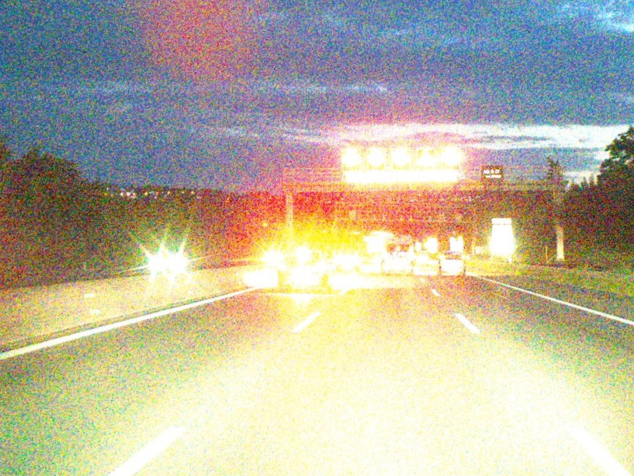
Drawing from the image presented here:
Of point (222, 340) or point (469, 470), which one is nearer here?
point (469, 470)

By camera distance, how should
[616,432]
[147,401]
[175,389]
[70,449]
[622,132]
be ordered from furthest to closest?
[622,132]
[175,389]
[147,401]
[616,432]
[70,449]

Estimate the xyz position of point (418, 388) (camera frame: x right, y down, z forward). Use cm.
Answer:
(112, 159, 1204)

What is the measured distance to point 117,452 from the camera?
832 cm

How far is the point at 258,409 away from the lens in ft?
34.7

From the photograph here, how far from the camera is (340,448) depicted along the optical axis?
8.51 metres

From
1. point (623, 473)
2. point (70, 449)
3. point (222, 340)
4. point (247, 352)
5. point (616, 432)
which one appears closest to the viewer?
point (623, 473)

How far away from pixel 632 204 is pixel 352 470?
55.9m

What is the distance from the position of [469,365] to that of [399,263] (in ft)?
171

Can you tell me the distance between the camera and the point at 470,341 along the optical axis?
18448 millimetres

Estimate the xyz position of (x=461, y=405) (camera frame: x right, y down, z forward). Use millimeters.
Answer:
(1447, 1599, 10871)

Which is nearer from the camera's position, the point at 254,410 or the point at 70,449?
the point at 70,449

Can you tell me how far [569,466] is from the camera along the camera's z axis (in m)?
7.72

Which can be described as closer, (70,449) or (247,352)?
(70,449)

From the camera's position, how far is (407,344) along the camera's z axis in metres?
17.8

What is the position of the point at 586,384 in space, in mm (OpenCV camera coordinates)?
(3134, 1630, 12487)

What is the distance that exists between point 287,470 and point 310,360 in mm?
7603

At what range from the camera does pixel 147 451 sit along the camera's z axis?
8.37 m

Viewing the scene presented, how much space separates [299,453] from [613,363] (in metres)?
7.82

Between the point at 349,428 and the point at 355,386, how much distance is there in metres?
2.98

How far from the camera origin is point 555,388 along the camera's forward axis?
39.8 ft

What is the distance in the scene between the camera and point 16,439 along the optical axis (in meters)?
8.87

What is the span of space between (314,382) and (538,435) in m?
4.22
